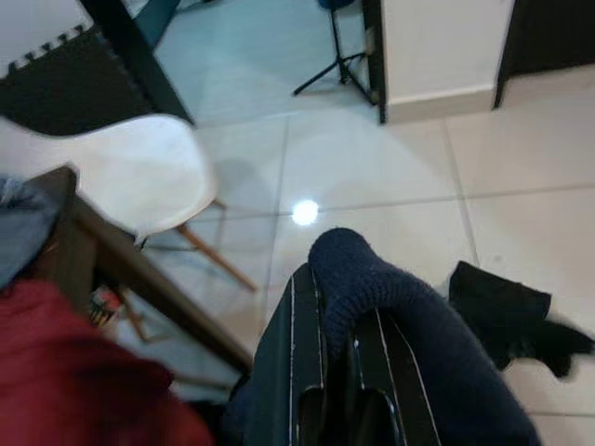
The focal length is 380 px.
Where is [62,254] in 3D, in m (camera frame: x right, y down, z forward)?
(-0.227, 0.031, 0.361)

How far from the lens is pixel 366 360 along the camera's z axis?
6.8 centimetres

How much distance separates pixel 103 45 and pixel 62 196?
0.946 meters

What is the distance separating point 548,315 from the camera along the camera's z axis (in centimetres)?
86.4

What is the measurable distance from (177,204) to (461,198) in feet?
2.630

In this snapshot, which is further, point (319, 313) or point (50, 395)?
point (50, 395)

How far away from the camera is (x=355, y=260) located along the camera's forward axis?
0.082 metres

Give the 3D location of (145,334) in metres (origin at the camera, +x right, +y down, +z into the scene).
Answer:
(-0.452, 0.332, 1.107)

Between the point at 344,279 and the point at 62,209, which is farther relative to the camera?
the point at 62,209

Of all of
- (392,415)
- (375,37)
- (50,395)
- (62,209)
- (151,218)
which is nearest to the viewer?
(392,415)

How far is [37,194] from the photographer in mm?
379

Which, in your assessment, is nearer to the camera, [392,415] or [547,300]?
[392,415]

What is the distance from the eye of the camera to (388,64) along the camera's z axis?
122.1 cm

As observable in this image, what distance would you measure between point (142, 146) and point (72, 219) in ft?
1.993

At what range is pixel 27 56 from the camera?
1058 millimetres

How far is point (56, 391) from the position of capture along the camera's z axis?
0.246 m

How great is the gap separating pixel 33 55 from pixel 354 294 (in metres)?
1.343

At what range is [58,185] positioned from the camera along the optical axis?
40.0 centimetres

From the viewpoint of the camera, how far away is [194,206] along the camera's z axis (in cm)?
82.5

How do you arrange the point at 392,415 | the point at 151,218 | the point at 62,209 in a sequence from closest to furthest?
the point at 392,415 < the point at 62,209 < the point at 151,218

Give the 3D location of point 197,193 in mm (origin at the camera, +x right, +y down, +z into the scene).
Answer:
(-227, -63, 845)

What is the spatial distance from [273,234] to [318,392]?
3.787 ft

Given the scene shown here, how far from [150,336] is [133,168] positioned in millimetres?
506
